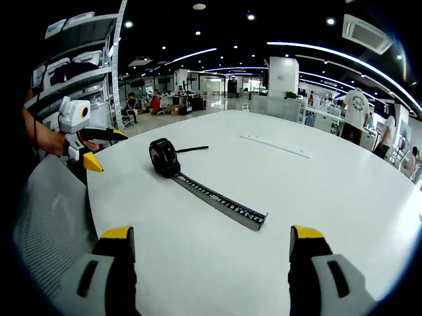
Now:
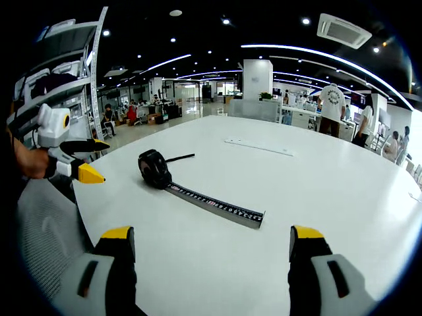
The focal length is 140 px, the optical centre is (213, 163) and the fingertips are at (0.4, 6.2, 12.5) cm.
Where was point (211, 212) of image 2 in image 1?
[213, 207]
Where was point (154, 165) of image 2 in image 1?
[163, 154]
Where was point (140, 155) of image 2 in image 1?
[151, 143]
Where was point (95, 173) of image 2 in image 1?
[95, 163]
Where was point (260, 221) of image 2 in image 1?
[260, 224]
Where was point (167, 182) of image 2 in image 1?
[175, 172]
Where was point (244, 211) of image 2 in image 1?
[246, 210]
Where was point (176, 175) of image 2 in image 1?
[186, 166]
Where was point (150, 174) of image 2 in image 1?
[158, 162]
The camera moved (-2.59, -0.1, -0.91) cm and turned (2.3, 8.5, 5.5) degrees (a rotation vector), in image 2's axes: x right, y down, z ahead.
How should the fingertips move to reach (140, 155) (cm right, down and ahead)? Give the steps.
Same point in image 1: (151, 143)
Lens distortion: too large to triangulate
Depth by eye: about 30.5 cm
Right of the camera: about -17.6 cm
Down from the camera: about -1.8 cm
From the fingertips = (right, down, depth) - fingertips = (-17.6, -1.8, 30.5) - (0.4, 6.2, 12.5) = (-18.0, -8.0, 18.0) cm
If I closed now, would that point be between the fingertips? no
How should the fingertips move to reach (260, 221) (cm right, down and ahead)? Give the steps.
Same point in image 1: (260, 224)
Lens distortion: large, but it has little effect on this depth
With the camera's turn undone = (260, 224) rotated by (-2.3, -8.5, -5.5) degrees = (244, 224)
Shift in x = 244 - 260 = -16 px
Pixels from centre = 244 - 213 = 31 px
Depth = (focal length * move right - pixels from centre * move ahead) / shift = (140 * (-2.59) - 31 * (-0.91)) / (-16) = (-362.6 - (-28.21)) / (-16) = -334.39 / (-16) = 20.9 cm
Right of the camera: about 7.8 cm
Down from the camera: about 9.9 cm
From the fingertips = (right, down, depth) - fingertips = (7.8, 9.9, 20.9) - (0.4, 6.2, 12.5) = (7.4, 3.7, 8.4) cm
If I closed now, would that point be between the fingertips? no
